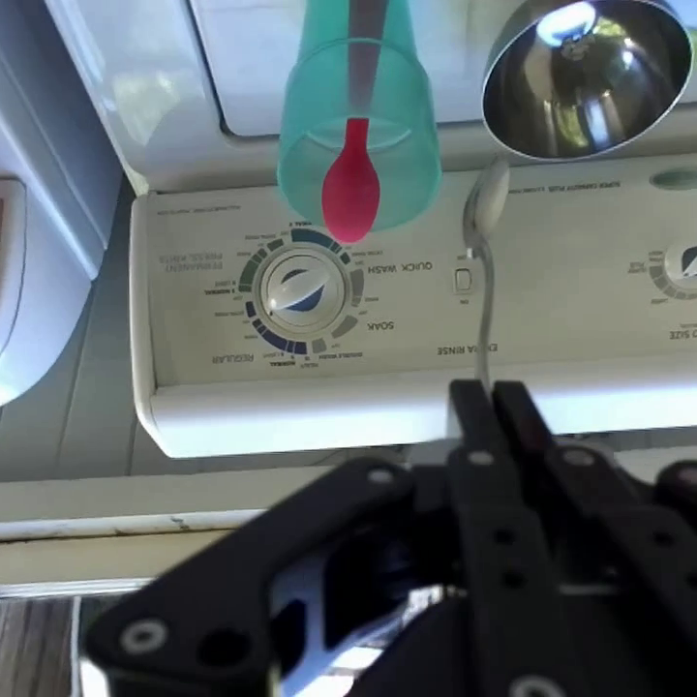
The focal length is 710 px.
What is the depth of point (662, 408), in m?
0.533
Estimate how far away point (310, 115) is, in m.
0.353
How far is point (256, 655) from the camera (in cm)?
8.6
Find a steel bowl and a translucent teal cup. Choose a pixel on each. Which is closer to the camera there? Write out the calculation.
Steel bowl: at (593, 56), depth ≈ 43.8 cm
Translucent teal cup: at (331, 98), depth ≈ 35.7 cm
Compare the depths: 35.7 < 43.8
Closer: translucent teal cup
